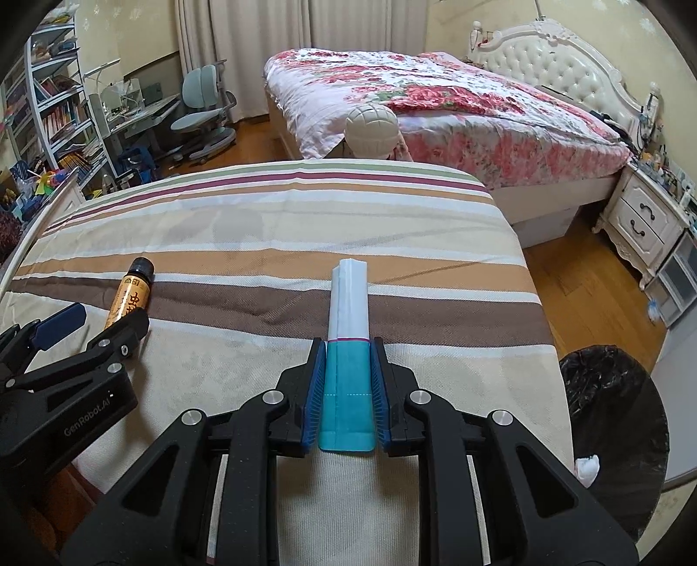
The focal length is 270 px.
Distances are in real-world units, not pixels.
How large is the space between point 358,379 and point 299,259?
87 mm

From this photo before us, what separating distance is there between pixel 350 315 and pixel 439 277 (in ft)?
0.21

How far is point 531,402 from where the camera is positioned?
10.3cm

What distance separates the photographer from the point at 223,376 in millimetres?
116

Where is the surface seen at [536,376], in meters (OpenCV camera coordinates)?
(0.100, 0.051, 0.111)

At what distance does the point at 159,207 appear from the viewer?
0.22 m

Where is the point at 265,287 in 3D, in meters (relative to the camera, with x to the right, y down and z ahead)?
(-0.048, 0.004, 0.150)

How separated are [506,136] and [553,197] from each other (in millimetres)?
470

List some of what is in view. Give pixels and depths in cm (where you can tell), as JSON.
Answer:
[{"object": "white crumpled scrap", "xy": [586, 467]}, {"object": "desk chair", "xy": [200, 113], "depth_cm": 158.9}, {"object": "floral bed", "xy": [435, 113], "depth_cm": 44.6}, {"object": "nightstand", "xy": [640, 222]}, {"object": "black-lined trash bin", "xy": [610, 417]}]

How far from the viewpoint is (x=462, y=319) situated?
0.14m

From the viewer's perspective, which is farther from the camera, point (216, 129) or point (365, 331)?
point (216, 129)

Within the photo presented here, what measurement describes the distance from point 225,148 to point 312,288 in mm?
2254

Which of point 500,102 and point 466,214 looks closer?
point 466,214

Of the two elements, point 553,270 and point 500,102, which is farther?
point 553,270

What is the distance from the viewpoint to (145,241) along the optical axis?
187 millimetres

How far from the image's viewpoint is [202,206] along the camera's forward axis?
0.697ft

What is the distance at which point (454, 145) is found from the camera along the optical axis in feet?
1.57

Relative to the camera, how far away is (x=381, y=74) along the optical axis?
60.8 centimetres
